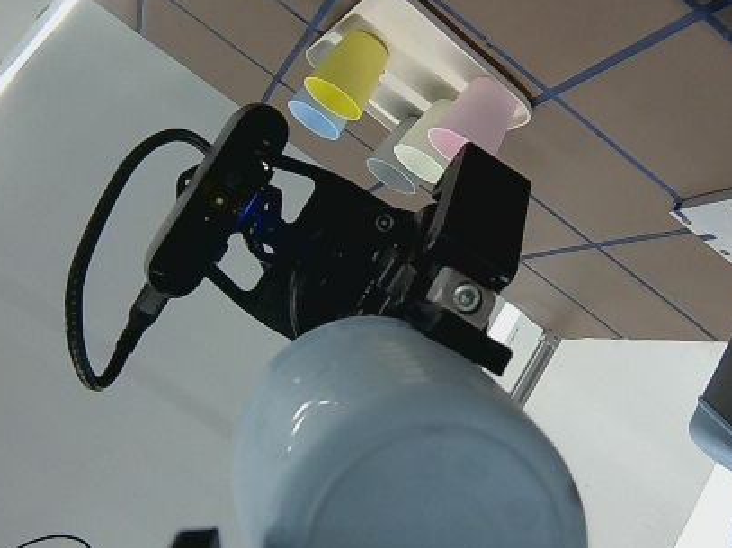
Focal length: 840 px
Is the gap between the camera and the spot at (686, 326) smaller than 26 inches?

nope

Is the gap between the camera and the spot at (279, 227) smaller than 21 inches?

yep

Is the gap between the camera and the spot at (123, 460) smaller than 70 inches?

nope

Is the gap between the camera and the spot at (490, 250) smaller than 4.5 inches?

nope

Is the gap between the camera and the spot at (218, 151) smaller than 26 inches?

yep

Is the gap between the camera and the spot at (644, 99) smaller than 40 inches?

yep

